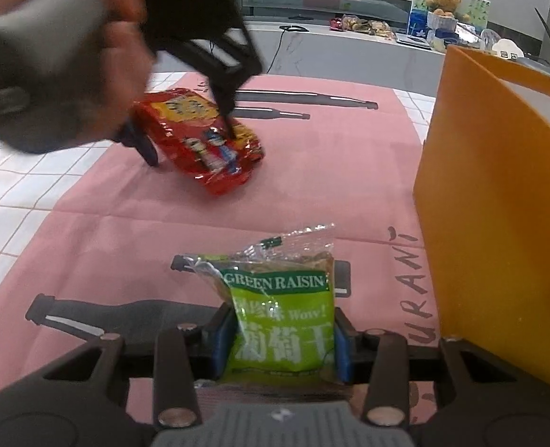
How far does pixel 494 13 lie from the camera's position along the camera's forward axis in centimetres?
121.0

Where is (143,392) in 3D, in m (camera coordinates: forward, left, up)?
(0.123, 0.053, -0.067)

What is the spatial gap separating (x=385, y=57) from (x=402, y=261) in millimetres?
1307

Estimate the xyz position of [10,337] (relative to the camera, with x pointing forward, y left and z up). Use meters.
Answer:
(0.139, 0.137, -0.058)

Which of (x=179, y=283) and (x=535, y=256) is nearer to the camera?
(x=535, y=256)

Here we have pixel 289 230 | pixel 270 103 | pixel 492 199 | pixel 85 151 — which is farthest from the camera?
pixel 270 103

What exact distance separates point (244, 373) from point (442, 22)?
159.4cm

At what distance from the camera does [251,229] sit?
207 mm

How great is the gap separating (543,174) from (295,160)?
0.639ft

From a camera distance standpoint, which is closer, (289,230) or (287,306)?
(287,306)

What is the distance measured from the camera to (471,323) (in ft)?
0.41

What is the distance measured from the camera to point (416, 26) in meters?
1.32

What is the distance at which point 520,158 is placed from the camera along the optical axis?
103mm

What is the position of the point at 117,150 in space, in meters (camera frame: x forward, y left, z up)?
(0.280, 0.135, 0.063)

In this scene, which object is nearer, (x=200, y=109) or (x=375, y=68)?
(x=200, y=109)

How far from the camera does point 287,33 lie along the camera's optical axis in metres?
1.25

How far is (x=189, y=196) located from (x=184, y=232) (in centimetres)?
3.5

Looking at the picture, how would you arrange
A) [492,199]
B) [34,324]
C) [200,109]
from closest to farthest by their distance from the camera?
1. [492,199]
2. [34,324]
3. [200,109]

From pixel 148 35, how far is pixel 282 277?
13.8cm

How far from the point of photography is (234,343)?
0.11m

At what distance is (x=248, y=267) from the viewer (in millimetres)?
114

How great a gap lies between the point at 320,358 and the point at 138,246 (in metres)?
0.13

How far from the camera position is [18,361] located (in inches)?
5.09
